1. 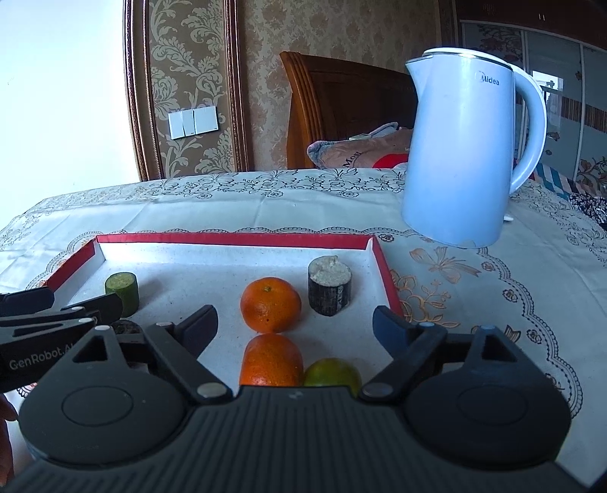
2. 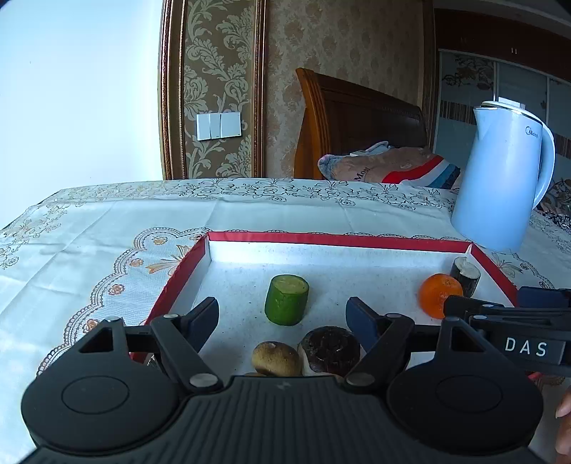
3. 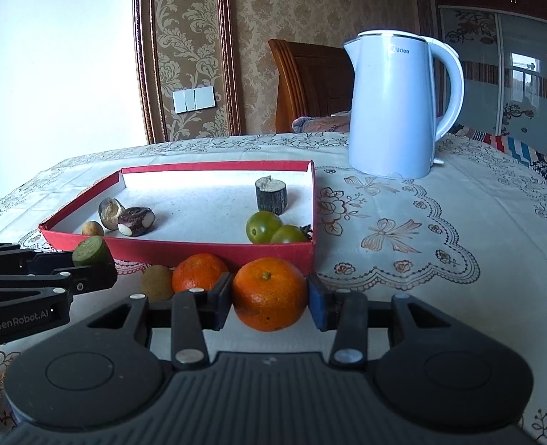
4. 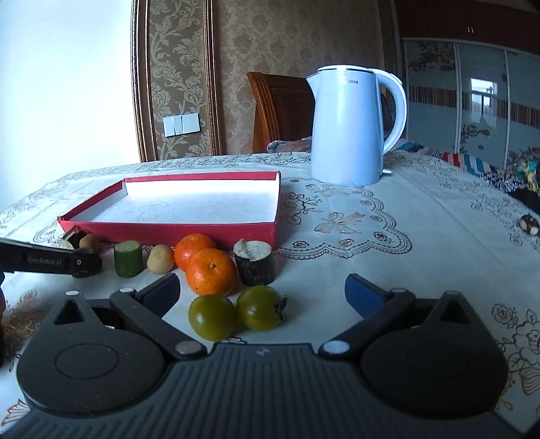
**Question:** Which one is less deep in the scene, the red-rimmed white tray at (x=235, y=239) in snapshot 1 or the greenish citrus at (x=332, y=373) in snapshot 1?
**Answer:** The greenish citrus is closest.

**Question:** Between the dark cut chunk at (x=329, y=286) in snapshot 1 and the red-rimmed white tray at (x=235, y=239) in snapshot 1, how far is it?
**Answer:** Approximately 11.2 cm.

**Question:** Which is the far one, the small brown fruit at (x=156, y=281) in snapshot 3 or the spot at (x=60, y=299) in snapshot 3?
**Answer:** Farther: the small brown fruit at (x=156, y=281) in snapshot 3

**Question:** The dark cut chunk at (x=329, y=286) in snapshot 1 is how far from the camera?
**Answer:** Around 20.3 cm.

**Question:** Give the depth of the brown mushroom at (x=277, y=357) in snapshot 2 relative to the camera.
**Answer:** 15.1 cm, roughly.

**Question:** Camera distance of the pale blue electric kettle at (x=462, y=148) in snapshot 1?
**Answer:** 26.3 cm, roughly.

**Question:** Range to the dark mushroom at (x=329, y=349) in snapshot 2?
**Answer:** The camera is 15.8 cm from the dark mushroom at (x=329, y=349) in snapshot 2.

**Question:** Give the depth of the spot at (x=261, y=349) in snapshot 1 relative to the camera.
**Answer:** Approximately 14.4 cm.

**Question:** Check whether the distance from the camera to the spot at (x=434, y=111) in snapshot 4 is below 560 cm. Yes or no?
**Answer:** Yes.

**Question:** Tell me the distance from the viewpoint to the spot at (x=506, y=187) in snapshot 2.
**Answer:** Somewhere near 29.6 cm.

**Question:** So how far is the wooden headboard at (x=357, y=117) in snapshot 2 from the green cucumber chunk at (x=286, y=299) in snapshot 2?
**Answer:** My estimate is 138.2 cm.

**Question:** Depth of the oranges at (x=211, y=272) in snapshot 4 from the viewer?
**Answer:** Around 19.4 cm.

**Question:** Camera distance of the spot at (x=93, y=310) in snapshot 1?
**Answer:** Roughly 13.7 cm from the viewpoint.

